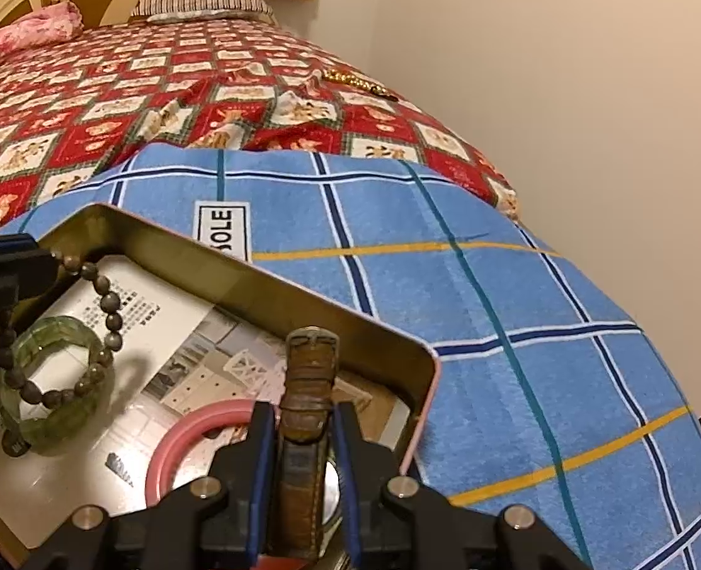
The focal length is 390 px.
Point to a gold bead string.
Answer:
(360,82)

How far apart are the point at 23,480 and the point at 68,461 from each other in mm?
25

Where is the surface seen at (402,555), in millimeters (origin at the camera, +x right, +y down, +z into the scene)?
(12, 51, 61)

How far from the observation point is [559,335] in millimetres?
215

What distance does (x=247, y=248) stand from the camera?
229mm

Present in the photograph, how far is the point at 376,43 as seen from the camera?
195.5 centimetres

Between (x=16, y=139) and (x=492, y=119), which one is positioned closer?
(x=16, y=139)

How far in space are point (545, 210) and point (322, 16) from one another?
163.8cm

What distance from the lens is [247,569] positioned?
58mm

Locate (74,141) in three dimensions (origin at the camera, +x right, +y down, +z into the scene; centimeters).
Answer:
(-28.6, -16.3, 31.4)

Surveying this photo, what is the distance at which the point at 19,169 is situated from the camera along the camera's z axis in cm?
27.5

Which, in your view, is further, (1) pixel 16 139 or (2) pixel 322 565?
(1) pixel 16 139

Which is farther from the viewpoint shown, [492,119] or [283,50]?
[492,119]

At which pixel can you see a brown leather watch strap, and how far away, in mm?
[310,371], 121 mm

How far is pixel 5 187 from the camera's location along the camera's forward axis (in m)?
0.257

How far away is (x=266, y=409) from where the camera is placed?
105mm

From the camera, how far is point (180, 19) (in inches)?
49.62

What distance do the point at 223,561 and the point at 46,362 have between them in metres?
0.156

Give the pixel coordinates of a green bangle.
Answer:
[55,428]

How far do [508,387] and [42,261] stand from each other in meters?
0.220
